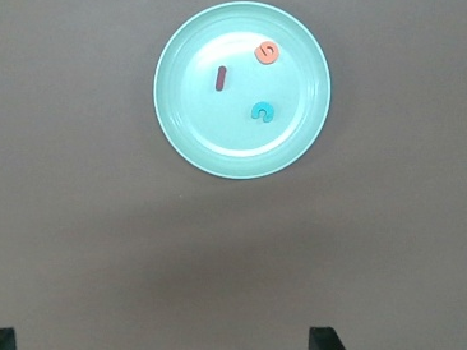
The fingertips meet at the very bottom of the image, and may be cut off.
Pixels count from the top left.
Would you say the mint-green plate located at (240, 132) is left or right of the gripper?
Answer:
right
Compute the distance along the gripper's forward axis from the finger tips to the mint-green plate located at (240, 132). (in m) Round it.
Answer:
0.42
